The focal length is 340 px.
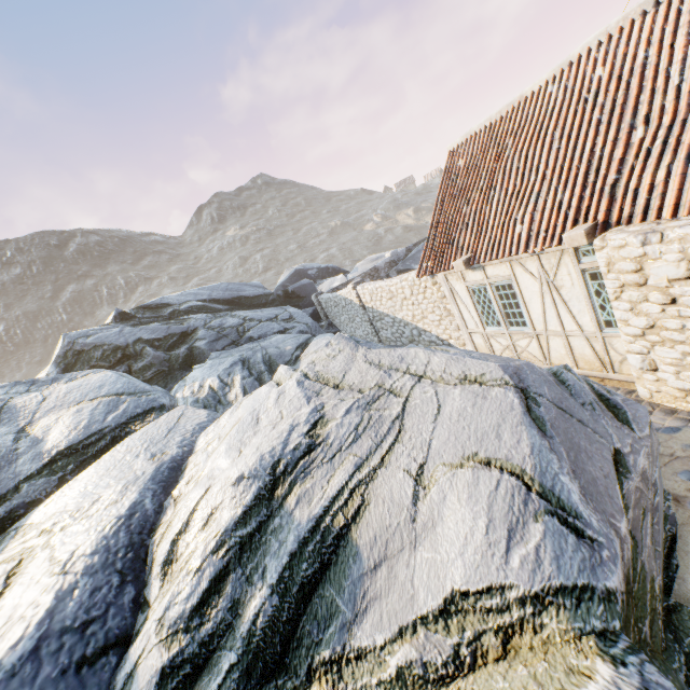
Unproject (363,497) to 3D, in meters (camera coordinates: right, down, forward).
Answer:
(0.17, 1.38, 3.13)

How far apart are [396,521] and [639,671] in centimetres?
157

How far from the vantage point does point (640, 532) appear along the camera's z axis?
2.56m

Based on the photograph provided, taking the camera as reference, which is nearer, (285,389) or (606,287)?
(285,389)

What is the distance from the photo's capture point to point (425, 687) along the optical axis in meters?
2.09

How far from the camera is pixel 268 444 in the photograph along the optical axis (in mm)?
3900

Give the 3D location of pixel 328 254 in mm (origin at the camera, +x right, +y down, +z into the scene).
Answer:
(-3115, -16782, 64312)

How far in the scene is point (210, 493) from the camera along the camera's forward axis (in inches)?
154

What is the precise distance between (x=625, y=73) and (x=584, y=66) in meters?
1.20

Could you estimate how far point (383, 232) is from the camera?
68.6 meters

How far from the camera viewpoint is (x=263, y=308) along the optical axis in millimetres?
19688

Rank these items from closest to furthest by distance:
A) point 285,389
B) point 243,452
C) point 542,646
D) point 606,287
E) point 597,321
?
point 542,646 → point 243,452 → point 285,389 → point 606,287 → point 597,321

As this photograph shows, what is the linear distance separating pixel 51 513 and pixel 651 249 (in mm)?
9547

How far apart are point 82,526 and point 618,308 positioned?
27.9 ft

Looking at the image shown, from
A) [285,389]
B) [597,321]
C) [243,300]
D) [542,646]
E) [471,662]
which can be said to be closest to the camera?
[542,646]

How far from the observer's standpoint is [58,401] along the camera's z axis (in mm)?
9344

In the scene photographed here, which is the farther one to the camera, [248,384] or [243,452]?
[248,384]

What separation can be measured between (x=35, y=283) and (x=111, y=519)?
9684 centimetres

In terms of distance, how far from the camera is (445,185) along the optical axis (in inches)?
413

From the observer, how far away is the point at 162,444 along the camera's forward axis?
19.6 feet

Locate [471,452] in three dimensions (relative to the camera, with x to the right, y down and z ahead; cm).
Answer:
(106, 90, 289)

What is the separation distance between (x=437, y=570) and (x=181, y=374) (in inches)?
613

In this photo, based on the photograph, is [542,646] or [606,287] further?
[606,287]
